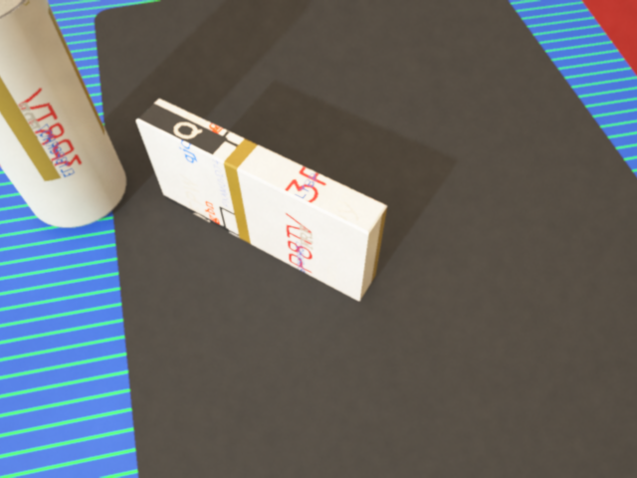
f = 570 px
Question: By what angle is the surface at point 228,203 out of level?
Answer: ~90 degrees.

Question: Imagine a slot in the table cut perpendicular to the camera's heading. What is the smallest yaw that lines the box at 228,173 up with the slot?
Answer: ~31 degrees.

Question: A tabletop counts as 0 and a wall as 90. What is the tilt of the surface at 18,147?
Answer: ~90 degrees.

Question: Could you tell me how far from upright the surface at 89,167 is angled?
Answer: ~0 degrees.

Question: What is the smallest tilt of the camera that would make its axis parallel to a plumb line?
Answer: ~33 degrees.

